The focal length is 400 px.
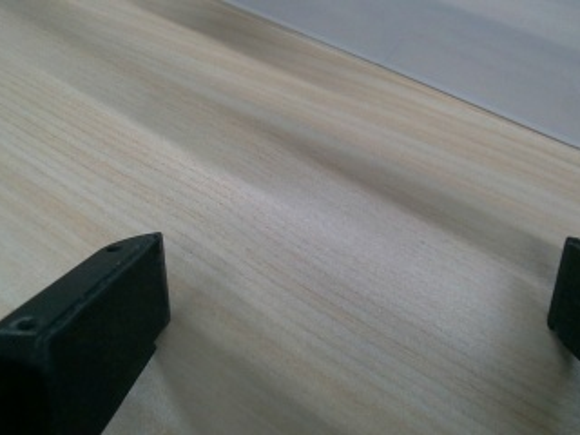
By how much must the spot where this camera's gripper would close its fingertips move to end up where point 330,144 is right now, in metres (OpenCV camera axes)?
(-0.004, -0.029, 0.009)

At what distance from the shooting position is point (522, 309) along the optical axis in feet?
0.309

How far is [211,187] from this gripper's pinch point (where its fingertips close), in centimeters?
4.3

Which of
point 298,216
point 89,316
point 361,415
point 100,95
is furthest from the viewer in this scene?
point 100,95

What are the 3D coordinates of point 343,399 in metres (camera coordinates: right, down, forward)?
(0.012, 0.042, 0.089)

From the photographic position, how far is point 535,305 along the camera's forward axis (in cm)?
9.4

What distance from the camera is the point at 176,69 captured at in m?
0.139

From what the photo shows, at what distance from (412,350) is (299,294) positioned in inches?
1.20

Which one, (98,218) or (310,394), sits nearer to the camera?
(310,394)

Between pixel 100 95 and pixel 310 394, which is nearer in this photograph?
pixel 310 394

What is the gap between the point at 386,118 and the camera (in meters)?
0.124

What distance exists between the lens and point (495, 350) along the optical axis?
0.297 ft

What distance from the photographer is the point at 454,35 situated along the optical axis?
0.139 metres

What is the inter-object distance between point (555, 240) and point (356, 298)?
0.188ft

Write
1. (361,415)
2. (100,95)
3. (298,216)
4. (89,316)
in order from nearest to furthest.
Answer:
(89,316), (361,415), (298,216), (100,95)

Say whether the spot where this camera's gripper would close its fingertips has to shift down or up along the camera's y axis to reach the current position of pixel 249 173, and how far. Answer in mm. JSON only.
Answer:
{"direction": "up", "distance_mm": 20}

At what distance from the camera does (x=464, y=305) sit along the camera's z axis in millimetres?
96

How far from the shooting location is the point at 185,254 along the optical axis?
108 mm

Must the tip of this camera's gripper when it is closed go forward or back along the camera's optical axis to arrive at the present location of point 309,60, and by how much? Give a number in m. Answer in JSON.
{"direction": "forward", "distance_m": 0.026}

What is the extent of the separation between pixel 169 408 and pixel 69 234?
56 mm

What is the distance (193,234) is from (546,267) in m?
0.095

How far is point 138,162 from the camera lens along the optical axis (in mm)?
122

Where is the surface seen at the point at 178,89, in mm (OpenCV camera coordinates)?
(-37, -43, 135)

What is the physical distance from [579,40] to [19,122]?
19.4 cm

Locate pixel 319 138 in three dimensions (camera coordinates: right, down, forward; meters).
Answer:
(0.009, -0.024, 0.122)

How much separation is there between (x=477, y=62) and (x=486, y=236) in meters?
0.067

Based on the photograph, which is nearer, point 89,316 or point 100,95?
point 89,316
